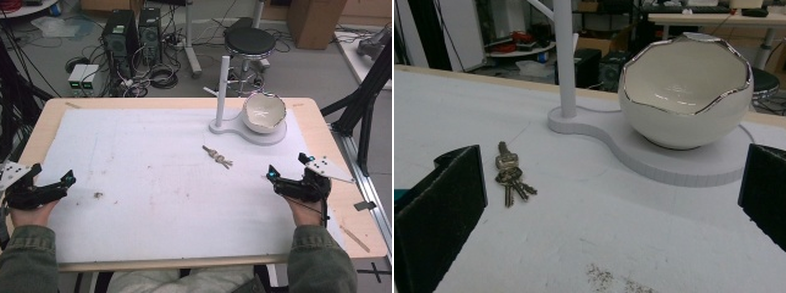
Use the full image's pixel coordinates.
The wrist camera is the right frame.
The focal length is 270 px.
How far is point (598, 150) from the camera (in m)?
0.322
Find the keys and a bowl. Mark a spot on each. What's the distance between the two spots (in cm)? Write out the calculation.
Keys: pixel (509, 176), depth ≈ 27.6 cm
Bowl: pixel (686, 99), depth ≈ 33.6 cm
Gap in the image plane ≈ 22.3 cm
Depth gap = 33.6 - 27.6 = 6.0 cm
Distance = √(gap in the image plane² + depth gap²) = √(22.3² + 6.0²) = 23.1 cm
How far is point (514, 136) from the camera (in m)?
0.352
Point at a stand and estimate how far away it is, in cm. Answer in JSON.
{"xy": [692, 163], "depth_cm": 27.6}
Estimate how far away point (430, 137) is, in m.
0.350
